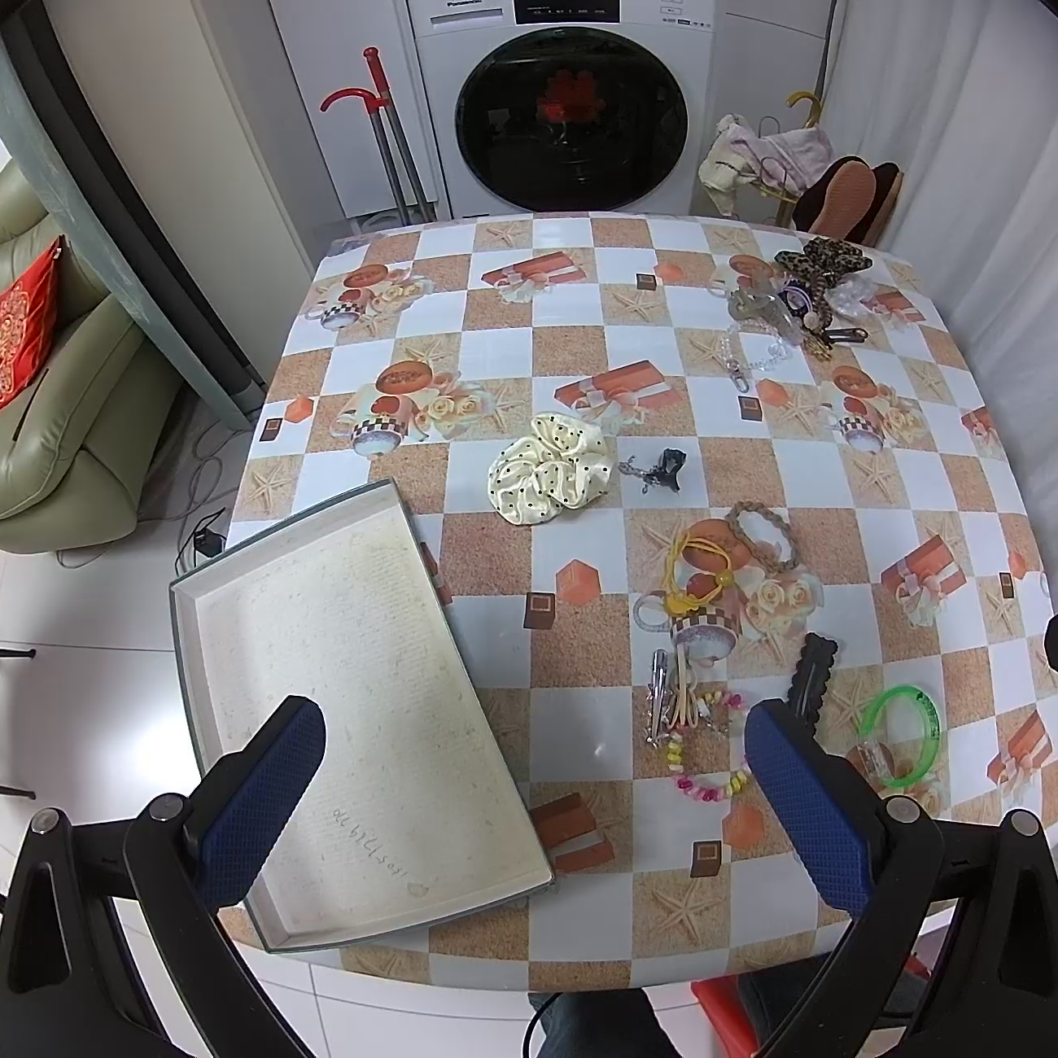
### Next, the distance between the leopard bow at pixel 818,261 and the black hair clip at pixel 812,672. Give it in millimetres. Just the number.
451

### Next, the distance between the cream dotted scrunchie at pixel 550,475 and the empty shallow box tray at pixel 333,651. Give it in millimetres. Just the number.
202

### open gripper how much for the cream dotted scrunchie at pixel 550,475? Give it in millimetres. Just the number.
94

### Please compare the empty shallow box tray at pixel 333,651 and the leopard bow at pixel 818,261 and say which is nearer to the camera.
empty shallow box tray

### So how far away from us is the cream dotted scrunchie at pixel 550,475 in this picture? Give it in millimetres. Just the number.
359

